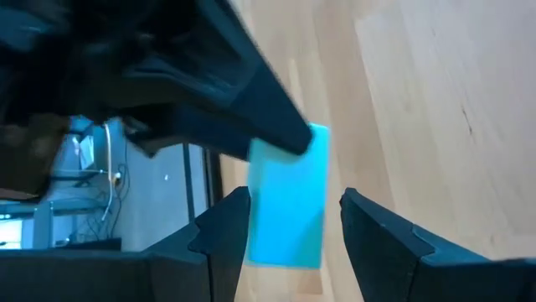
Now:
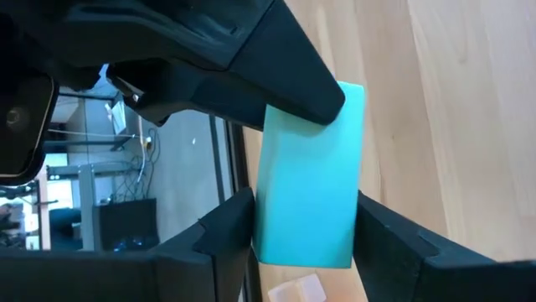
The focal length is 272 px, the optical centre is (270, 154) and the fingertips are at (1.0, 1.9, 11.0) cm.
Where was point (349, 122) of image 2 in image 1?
[319, 153]
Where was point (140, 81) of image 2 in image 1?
[146, 121]
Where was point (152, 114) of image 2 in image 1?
[150, 145]
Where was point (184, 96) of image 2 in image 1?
[183, 131]
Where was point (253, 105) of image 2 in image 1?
[239, 139]
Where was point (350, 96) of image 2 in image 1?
[318, 134]
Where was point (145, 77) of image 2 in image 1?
[150, 118]
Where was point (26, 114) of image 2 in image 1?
[47, 144]
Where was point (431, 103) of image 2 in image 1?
[385, 143]
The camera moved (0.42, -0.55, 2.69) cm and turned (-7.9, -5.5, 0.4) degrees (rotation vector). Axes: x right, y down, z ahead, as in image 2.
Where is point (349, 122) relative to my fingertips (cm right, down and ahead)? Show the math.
In image 1: (319, 153)
Lens distortion: small
Corrected for the turn = (319, 153) rotated by (7.9, 5.5, -0.4) degrees = (347, 114)
Disparity in y = 114 - 122 = -8 px, too small to triangulate
Estimated depth ≈ 9.0 cm
Right of the camera = (x - centre x) * depth / focal length = (349 - 270) * 9.0 / 272 = 2.6 cm
Down from the camera = (y - centre y) * depth / focal length = (122 - 154) * 9.0 / 272 = -1.1 cm
From the fingertips = (right, down, depth) - fingertips = (2.6, -1.1, 9.0) - (1.0, 1.9, 11.0) = (1.6, -3.0, -2.0) cm
Would closing now pinch that exact spot? no
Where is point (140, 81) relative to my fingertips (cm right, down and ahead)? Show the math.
In image 1: (146, 121)
Lens distortion: small
Corrected for the turn = (146, 121) rotated by (7.9, 5.5, -0.4) degrees = (173, 85)
Disparity in x = 173 - 140 = 33 px
Pixels from centre = 173 - 270 = -97 px
Depth = (focal length * move right - pixels from centre * move ahead) / disparity = (272 * 0.42 - (-97) * 2.69) / 33 = (114.24 - (-260.93)) / 33 = 375.17 / 33 = 11.4 cm
Right of the camera = (x - centre x) * depth / focal length = (140 - 270) * 11.4 / 272 = -5.4 cm
Down from the camera = (y - centre y) * depth / focal length = (81 - 154) * 11.4 / 272 = -3.1 cm
From the fingertips = (right, down, depth) - fingertips = (-5.4, -3.1, 11.4) - (1.0, 1.9, 11.0) = (-6.4, -5.0, 0.4) cm
Would closing now pinch that exact spot? no
